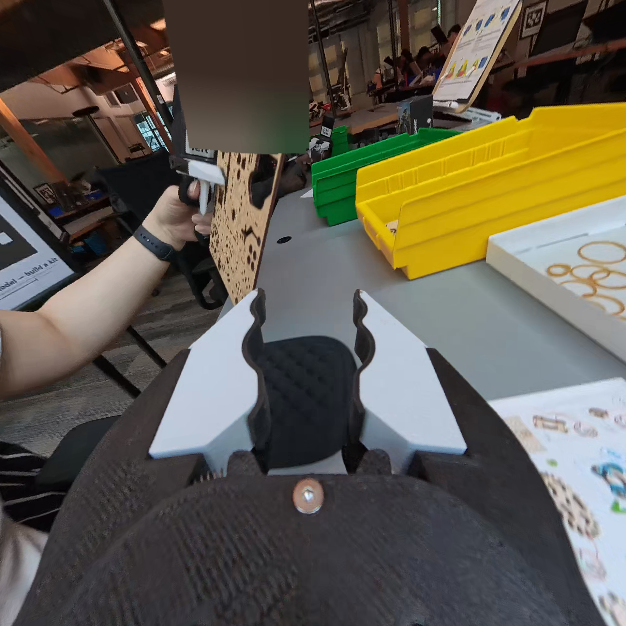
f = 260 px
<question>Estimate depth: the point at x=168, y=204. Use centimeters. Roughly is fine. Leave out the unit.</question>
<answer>37</answer>
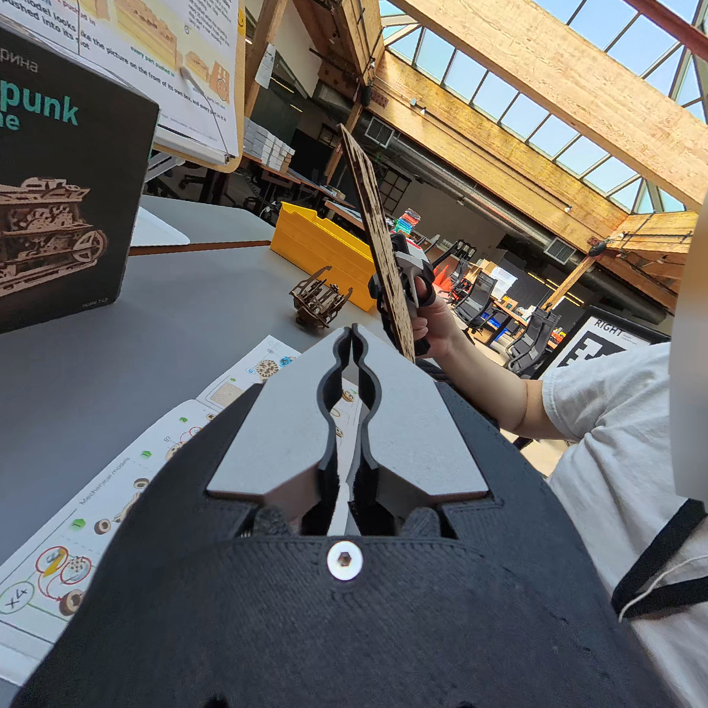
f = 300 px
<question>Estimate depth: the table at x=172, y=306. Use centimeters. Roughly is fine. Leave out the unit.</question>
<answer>32</answer>
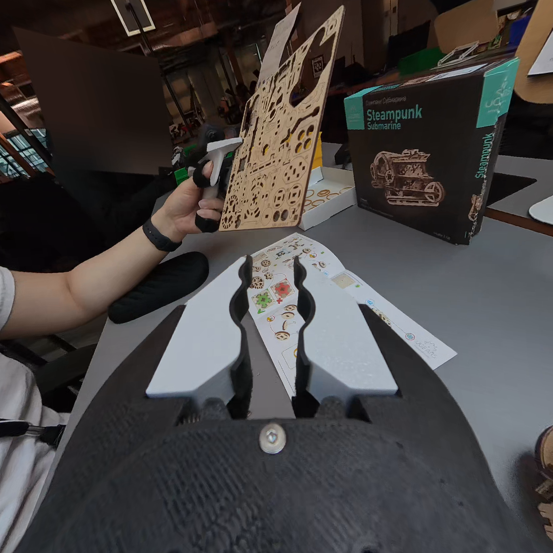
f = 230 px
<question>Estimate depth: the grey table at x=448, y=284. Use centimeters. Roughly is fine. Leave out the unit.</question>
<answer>25</answer>
